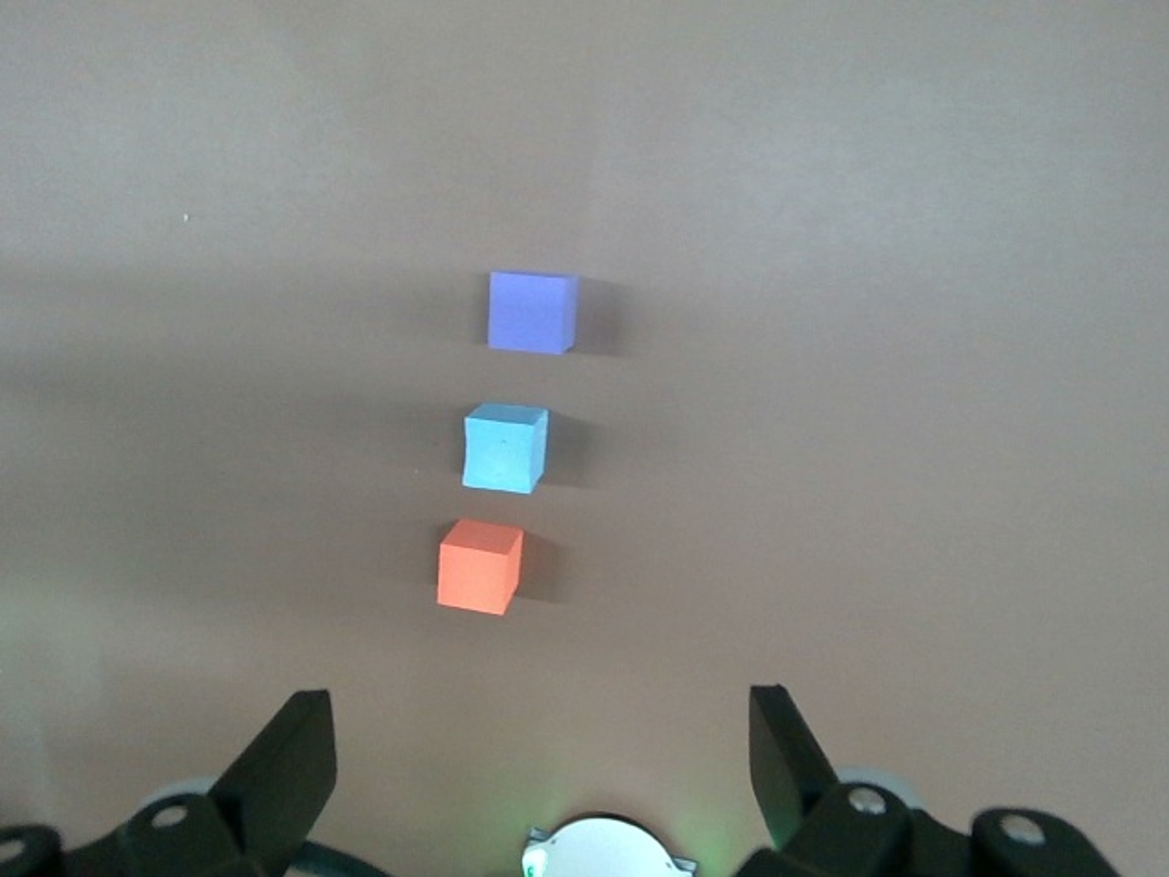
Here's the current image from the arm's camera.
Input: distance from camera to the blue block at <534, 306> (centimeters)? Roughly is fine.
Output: It's roughly 55 centimeters from the lens.
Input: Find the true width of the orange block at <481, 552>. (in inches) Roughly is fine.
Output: I'd estimate 3 inches.
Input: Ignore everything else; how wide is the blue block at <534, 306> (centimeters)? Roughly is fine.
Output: About 7 centimeters.
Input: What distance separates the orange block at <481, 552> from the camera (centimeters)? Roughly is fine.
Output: Roughly 62 centimeters from the viewpoint.
